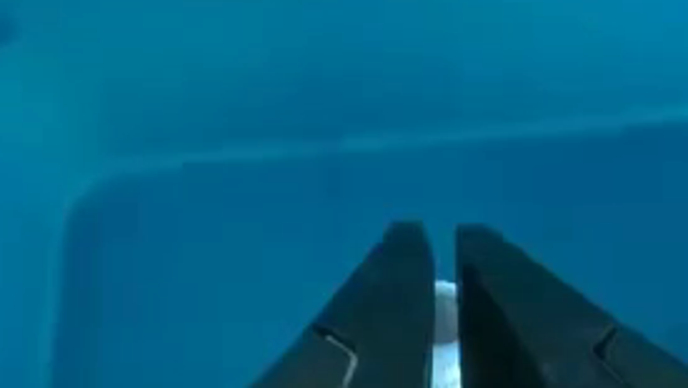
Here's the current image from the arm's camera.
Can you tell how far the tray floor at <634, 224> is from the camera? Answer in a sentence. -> From the viewpoint of this photo, the tray floor at <634, 224> is 0.183 m away.
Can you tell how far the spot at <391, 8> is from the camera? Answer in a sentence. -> From the viewpoint of this photo, the spot at <391, 8> is 0.157 m away.
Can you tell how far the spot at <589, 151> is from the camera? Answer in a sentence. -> From the viewpoint of this photo, the spot at <589, 151> is 0.190 m away.
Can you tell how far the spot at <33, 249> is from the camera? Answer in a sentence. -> From the viewpoint of this photo, the spot at <33, 249> is 0.178 m away.
